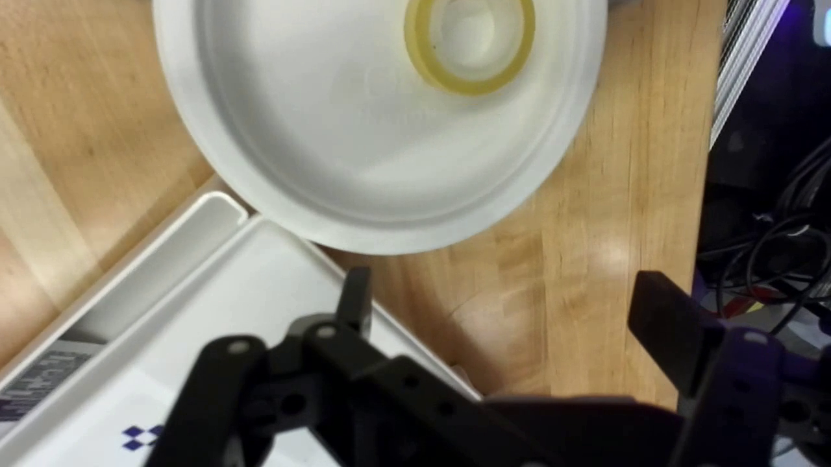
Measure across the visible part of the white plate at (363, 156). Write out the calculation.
True span: about 14.2 cm
Opposite edges: (187, 127), (578, 127)
Span in pixels = 578 - 187 = 391 px
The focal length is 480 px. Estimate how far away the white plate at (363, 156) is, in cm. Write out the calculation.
Distance from the camera = focal length * true span / span in pixels = 480 * 14.2 / 391 = 17.4 cm
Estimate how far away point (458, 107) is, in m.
0.184
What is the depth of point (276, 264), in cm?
17.5
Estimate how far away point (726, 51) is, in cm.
33.2
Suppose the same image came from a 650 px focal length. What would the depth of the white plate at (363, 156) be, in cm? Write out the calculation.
Distance from the camera = focal length * true span / span in pixels = 650 * 14.2 / 391 = 23.6 cm
